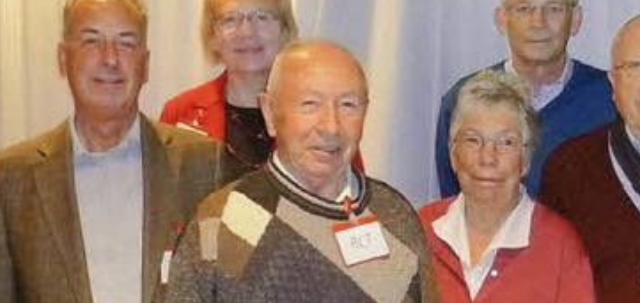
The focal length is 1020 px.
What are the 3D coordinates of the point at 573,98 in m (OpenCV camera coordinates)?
(0.76, -0.16, 3.03)

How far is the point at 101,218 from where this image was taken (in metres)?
2.42

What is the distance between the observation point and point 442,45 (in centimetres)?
385

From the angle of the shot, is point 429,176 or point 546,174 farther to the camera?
point 429,176

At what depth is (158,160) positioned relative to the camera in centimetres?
246

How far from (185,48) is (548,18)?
175 cm

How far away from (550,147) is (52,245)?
1438mm

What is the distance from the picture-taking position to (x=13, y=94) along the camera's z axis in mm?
4559

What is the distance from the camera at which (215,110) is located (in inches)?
118

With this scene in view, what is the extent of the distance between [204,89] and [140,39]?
57cm

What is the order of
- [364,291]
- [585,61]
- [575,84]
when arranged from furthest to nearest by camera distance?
[585,61] > [575,84] > [364,291]

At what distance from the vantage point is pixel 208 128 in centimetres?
295

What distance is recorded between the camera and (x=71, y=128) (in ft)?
8.15

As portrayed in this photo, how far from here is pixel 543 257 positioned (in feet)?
7.59

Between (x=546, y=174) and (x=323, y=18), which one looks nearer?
(x=546, y=174)

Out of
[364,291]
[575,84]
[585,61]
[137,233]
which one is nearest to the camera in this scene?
[364,291]

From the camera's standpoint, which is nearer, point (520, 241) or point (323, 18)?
point (520, 241)

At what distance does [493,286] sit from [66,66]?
3.79 feet

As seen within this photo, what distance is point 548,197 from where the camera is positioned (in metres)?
2.55

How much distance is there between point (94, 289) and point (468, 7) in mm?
2018

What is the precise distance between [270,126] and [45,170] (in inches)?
24.1

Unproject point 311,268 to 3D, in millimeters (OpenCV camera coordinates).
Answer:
(-17, 227, 1967)

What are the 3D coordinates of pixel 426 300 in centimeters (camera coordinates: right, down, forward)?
(22, 31, 207)
